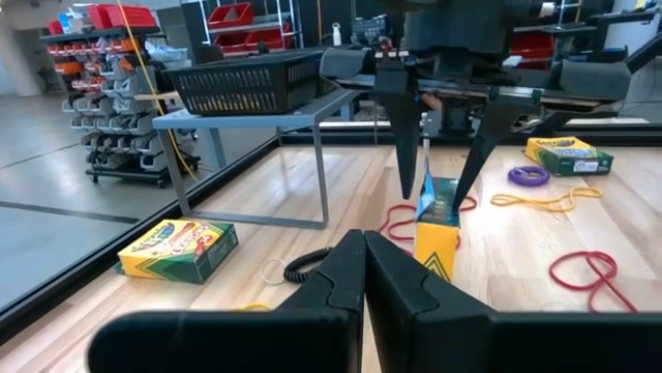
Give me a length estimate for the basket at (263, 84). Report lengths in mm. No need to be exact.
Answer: ~161 millimeters
